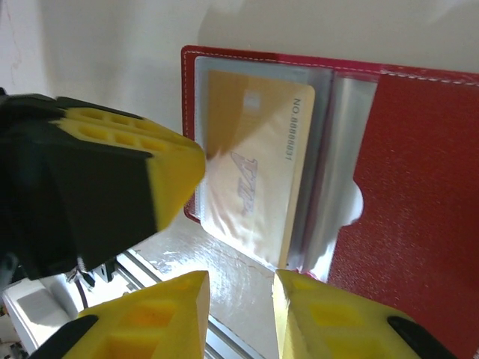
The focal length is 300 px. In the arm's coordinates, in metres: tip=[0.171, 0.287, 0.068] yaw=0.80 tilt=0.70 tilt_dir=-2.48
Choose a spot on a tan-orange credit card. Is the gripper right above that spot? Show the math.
Tan-orange credit card: at (258, 116)
Going straight down, the gripper lands at: (313, 224)
Error right in the picture ~ -0.026 m
Error up in the picture ~ 0.046 m
Picture right, in the arm's axes = (cos(yaw), sin(yaw)) = (cos(0.80), sin(0.80)) = (0.697, 0.717)
Picture up, in the arm's axes = (-sin(yaw), cos(yaw)) = (-0.717, 0.697)
Move = error right * picture right + error up * picture up = -0.026 * (0.697, 0.717) + 0.046 * (-0.717, 0.697) = (-0.051, 0.013) m
New position = tip + move = (0.171, 0.287) + (-0.051, 0.013) = (0.120, 0.300) m
Length of the move = sqrt((-0.051)**2 + 0.013**2) = 0.053 m
Lined up (within 0.02 m)? 0.053 >= 0.02, so no
